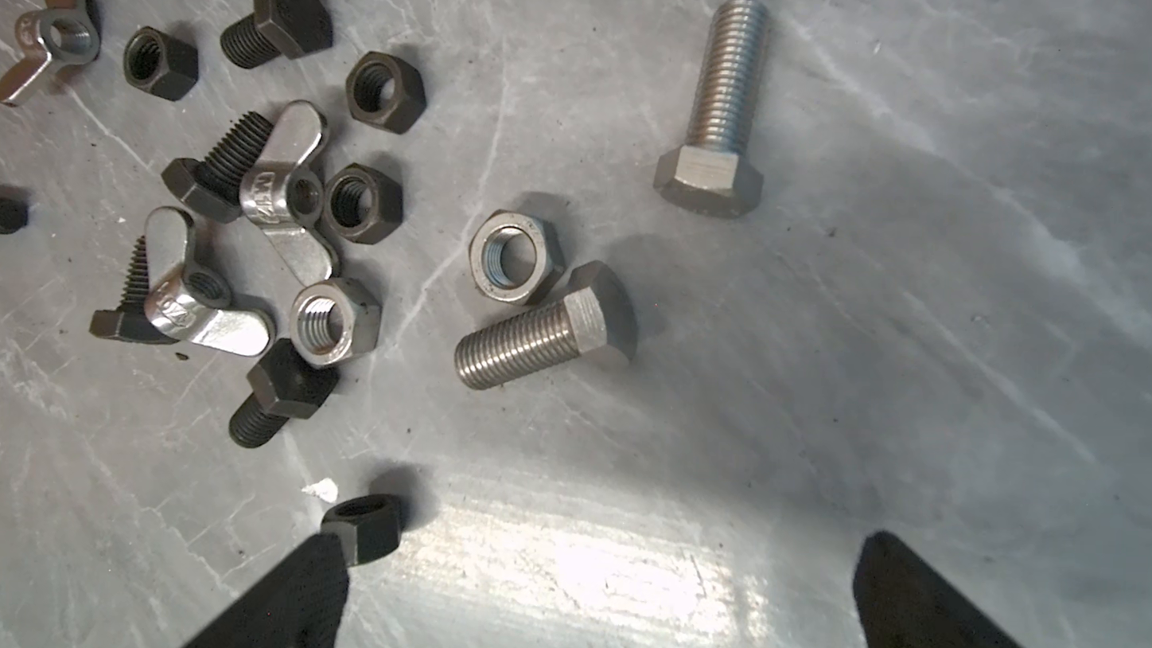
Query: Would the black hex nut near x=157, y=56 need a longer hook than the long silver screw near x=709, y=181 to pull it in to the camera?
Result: yes
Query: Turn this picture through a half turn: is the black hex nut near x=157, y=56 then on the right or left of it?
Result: right
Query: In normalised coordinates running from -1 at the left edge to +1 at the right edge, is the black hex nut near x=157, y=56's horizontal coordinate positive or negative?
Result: negative
